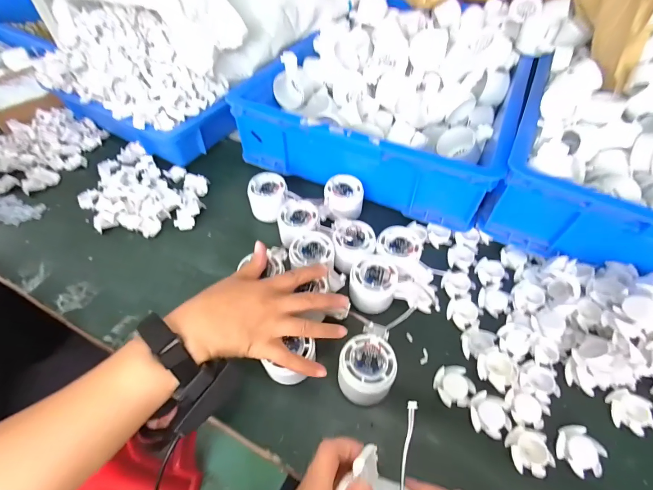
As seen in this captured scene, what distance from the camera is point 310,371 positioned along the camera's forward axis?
33.7 centimetres

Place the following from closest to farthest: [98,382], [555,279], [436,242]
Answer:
[98,382]
[555,279]
[436,242]

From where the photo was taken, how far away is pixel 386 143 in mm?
456

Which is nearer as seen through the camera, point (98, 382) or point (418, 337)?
point (98, 382)

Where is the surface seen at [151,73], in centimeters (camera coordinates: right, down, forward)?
(-29.0, -28.4, 56.6)

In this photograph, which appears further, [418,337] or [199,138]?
[199,138]

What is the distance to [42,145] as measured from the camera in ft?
2.052

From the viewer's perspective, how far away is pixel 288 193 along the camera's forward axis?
52.8cm

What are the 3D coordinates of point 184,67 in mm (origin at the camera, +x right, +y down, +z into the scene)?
(-239, -299, 575)

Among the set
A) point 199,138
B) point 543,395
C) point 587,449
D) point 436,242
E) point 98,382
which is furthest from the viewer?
point 199,138

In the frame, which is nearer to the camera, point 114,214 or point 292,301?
point 292,301

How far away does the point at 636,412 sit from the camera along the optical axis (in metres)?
0.353

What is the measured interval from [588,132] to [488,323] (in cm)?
28.8

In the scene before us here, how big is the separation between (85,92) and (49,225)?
248 millimetres

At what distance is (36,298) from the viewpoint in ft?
1.463

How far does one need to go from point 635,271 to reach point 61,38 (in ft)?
3.366

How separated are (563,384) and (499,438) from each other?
101 millimetres

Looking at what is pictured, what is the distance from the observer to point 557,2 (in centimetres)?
62.6

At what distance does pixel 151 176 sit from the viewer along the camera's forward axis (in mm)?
581

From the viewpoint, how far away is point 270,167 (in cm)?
59.3

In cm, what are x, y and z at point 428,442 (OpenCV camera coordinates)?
(10.5, 20.4, 35.3)

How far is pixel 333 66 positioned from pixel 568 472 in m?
0.656

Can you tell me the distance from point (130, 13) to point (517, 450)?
0.842m
